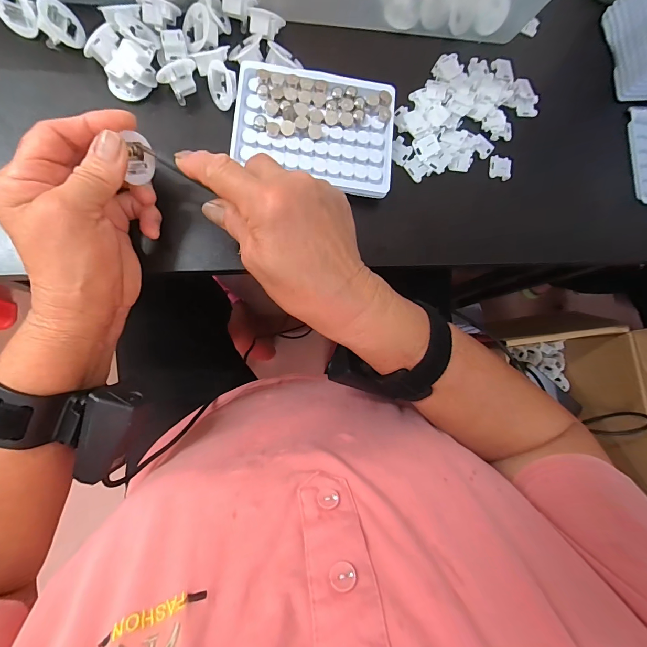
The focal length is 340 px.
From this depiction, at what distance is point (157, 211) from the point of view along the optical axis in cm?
25.5

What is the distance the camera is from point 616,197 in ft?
1.16

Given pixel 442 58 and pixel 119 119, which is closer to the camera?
pixel 119 119

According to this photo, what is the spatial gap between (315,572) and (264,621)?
2.9 centimetres

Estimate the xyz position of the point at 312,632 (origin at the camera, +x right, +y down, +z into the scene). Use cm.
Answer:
(-0.5, 13.6, 14.8)

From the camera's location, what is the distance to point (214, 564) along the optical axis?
16.7cm

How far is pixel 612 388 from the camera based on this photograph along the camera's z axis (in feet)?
2.05

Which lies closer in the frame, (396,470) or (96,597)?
(96,597)

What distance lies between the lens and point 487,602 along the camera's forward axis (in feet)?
0.51

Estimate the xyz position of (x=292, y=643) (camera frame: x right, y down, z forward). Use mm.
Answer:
(-13, 136, 143)

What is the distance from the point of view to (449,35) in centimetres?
31.6

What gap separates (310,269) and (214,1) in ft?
0.87

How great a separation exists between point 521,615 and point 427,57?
41.4 cm

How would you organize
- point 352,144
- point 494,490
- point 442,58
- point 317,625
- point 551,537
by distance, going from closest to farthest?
point 317,625
point 551,537
point 494,490
point 352,144
point 442,58

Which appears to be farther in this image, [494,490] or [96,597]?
[494,490]

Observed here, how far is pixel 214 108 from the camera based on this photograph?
28.7 cm

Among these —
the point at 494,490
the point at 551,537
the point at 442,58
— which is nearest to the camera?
the point at 551,537

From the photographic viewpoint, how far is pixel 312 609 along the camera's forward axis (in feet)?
0.51

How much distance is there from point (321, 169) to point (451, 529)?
0.871 ft

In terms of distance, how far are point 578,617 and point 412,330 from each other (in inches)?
6.19

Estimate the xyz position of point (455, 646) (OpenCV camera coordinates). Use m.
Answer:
(0.055, 0.135, 0.141)

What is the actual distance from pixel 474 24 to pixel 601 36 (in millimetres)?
143

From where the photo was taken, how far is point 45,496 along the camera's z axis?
9.06 inches
